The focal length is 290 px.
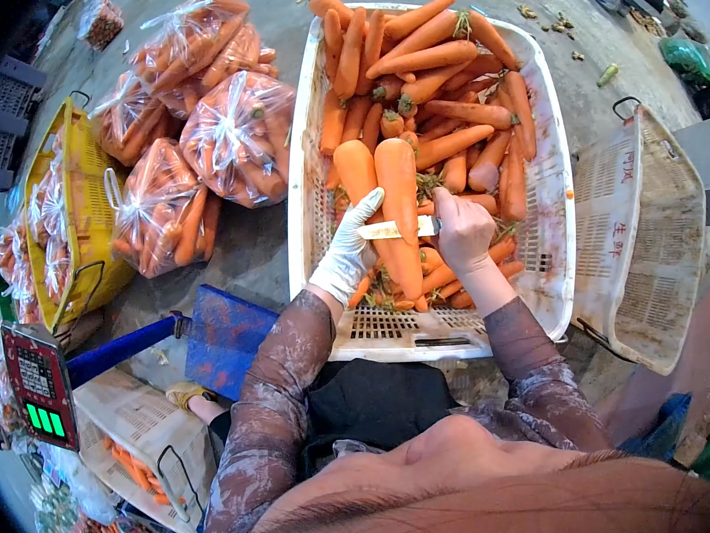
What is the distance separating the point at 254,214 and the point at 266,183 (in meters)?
0.193

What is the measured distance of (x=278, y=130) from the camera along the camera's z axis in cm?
54.8

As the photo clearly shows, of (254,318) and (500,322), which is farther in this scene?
(254,318)

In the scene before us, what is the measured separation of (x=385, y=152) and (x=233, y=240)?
57.7 centimetres

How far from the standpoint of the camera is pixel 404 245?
1.103ft

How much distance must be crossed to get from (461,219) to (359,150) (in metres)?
0.163

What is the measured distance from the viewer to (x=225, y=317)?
2.243 ft

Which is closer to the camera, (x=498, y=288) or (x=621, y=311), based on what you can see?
(x=498, y=288)

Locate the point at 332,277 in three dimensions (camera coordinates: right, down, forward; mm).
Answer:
(-30, 14, 369)

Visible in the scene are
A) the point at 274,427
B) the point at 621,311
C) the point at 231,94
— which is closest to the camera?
the point at 274,427

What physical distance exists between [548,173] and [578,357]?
27.88 inches

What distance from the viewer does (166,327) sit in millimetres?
635

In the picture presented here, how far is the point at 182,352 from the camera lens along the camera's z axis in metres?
0.793

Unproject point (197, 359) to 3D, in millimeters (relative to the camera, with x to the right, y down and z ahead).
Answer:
(-453, 256, 692)

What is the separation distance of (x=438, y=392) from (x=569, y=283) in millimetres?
294

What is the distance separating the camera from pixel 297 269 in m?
0.403

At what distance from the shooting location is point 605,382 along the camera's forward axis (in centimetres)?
70.2

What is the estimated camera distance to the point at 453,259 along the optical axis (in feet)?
1.175

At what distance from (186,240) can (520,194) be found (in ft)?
2.453

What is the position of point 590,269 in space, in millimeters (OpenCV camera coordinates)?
(553, 2, 505)

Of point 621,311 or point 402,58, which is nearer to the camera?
point 402,58

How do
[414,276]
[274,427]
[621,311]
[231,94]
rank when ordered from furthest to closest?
[621,311] > [231,94] > [414,276] > [274,427]

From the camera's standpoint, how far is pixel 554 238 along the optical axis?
422 mm
